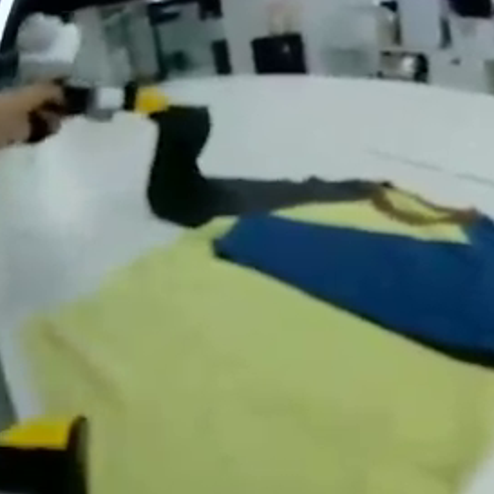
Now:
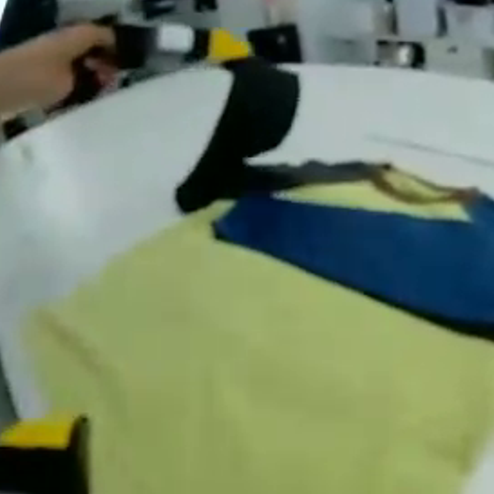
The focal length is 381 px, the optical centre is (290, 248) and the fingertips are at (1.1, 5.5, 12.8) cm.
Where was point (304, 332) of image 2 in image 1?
[300, 353]
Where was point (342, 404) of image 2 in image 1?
[335, 425]
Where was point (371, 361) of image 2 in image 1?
[365, 384]
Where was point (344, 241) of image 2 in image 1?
[341, 262]
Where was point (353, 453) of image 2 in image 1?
[345, 473]
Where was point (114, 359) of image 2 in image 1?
[114, 370]
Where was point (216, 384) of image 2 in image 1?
[212, 400]
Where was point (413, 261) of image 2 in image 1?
[409, 283]
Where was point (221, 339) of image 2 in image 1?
[218, 357]
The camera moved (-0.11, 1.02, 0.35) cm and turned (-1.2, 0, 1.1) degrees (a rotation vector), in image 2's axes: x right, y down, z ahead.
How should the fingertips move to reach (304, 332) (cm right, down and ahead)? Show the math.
Same point in image 1: (300, 353)
Lens distortion: too large to triangulate
Depth by eye ≈ 26.5 cm
Right of the camera = (x - centre x) × depth / focal length = (304 - 290) × 26.5 / 381 = 1.0 cm
Down from the camera = (y - centre y) × depth / focal length = (332 - 248) × 26.5 / 381 = 5.8 cm
Offset = (right, down, depth) - fingertips = (1.0, 5.8, 26.5) - (1.1, 5.5, 12.8) = (-0.1, 0.3, 13.7) cm
Between the fingers? no
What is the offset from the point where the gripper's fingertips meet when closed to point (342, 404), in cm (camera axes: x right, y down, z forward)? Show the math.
Same point in image 1: (335, 425)
Lens distortion: too large to triangulate
Depth by eye ≈ 21.2 cm
Right of the camera ≈ 3.1 cm
Down from the camera ≈ 9.3 cm
Offset = (right, down, depth) - fingertips = (3.1, 9.3, 21.2) - (1.1, 5.5, 12.8) = (2.0, 3.8, 8.4) cm
Between the fingers? no
